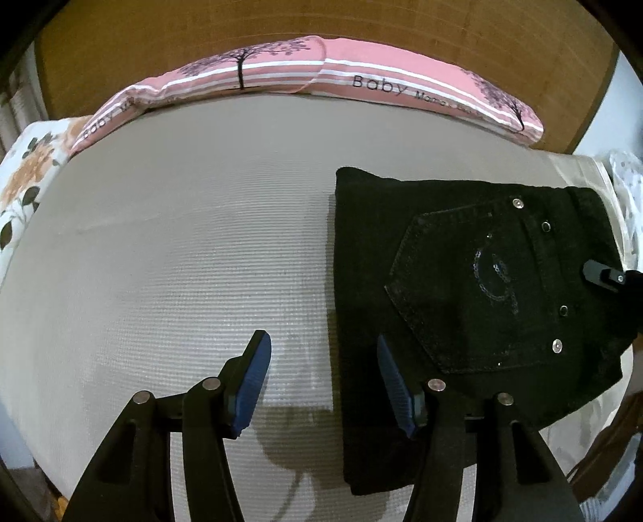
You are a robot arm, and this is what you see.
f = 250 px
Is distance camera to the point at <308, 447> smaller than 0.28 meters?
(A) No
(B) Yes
B
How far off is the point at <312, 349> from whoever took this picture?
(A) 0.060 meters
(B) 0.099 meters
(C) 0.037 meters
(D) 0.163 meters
D
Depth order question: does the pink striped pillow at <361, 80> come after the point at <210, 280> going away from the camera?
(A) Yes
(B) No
A
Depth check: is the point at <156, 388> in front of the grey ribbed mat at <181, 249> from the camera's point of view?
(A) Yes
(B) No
A
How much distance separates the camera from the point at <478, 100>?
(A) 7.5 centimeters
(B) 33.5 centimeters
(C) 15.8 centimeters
B
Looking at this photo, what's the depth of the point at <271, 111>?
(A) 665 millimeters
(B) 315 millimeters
B
